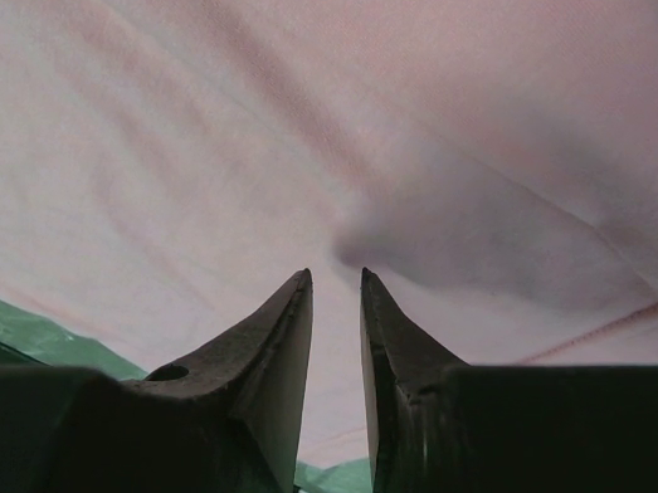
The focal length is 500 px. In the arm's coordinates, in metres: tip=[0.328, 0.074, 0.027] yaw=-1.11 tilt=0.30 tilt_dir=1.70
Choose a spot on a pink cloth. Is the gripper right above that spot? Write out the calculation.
Pink cloth: pixel (488, 115)
Where the gripper would land: (348, 249)
Offset right in the image ~ 0.033 m
Offset up in the image ~ 0.056 m
Image right, in the arm's axes = (cos(yaw), sin(yaw)) = (cos(-1.11), sin(-1.11)) = (0.445, -0.896)
Image up, in the arm's axes = (-sin(yaw), cos(yaw)) = (0.896, 0.445)
Move = offset right * image right + offset up * image up = 0.033 * (0.445, -0.896) + 0.056 * (0.896, 0.445) = (0.065, -0.005) m
Goal = tip + move = (0.328, 0.074) + (0.065, -0.005) = (0.393, 0.069) m
Distance to move = sqrt(0.065**2 + (-0.005)**2) = 0.065 m
Lined up (within 0.02 m)? 0.065 >= 0.02, so no
